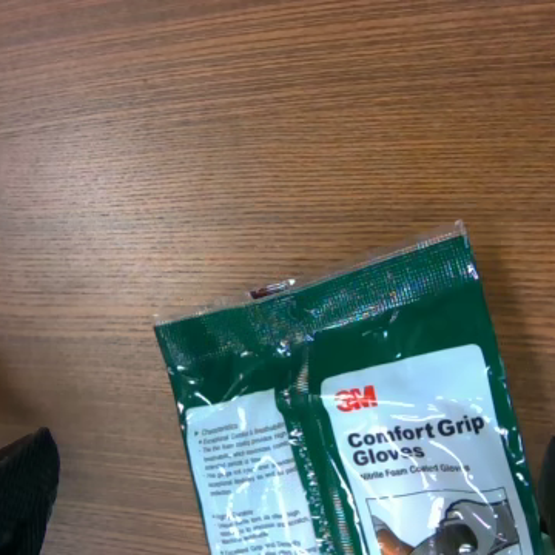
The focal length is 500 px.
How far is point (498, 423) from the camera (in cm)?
17.0
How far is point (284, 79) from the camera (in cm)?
22.6
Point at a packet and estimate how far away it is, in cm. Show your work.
Position in the image: (353, 441)
Opposite edges: (190, 464), (505, 385)
Size in pixels = √((505 − 190)² + (464 − 385)²) = 325 px
Actual size ≈ 13.1 cm
Depth = focal length × actual size ÷ size in pixels = 500 × 13.1 ÷ 325 = 20.2 cm
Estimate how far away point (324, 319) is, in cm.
19.5
